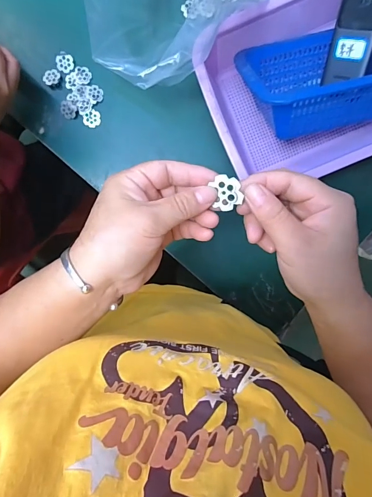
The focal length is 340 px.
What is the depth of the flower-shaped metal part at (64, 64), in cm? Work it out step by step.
Edges: (64, 52), (64, 73)
Real span ≈ 3.2 cm
Span in pixels = 73 - 52 = 21 px
Distance from the camera = focal length · real span / span in pixels = 340 · 3.2 / 21 = 51.8 cm
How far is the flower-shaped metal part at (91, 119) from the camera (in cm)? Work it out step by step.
Edges: (92, 108), (92, 128)
Real span ≈ 3.0 cm
Span in pixels = 128 - 108 = 20 px
Distance from the camera = focal length · real span / span in pixels = 340 · 3.0 / 20 = 51.0 cm
